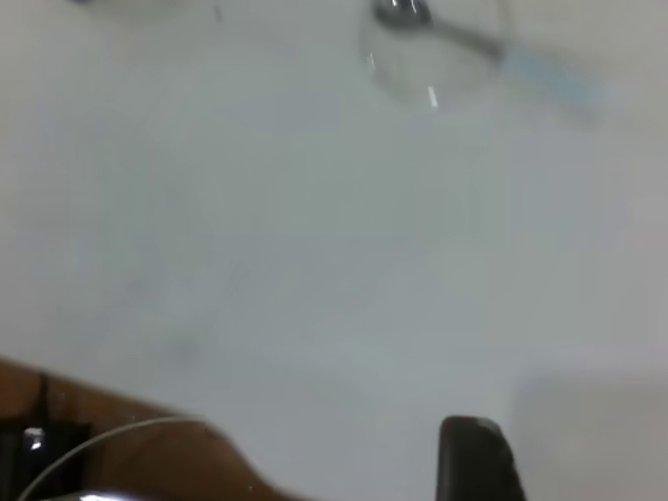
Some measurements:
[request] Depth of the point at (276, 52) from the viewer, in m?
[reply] 0.527 metres
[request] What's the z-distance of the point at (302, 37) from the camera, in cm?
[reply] 52.6 centimetres
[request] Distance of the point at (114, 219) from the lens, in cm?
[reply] 52.9 centimetres
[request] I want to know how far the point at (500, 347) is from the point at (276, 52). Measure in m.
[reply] 0.215 metres
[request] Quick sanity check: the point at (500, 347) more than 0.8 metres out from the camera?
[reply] No
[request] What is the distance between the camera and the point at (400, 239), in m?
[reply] 0.501 metres
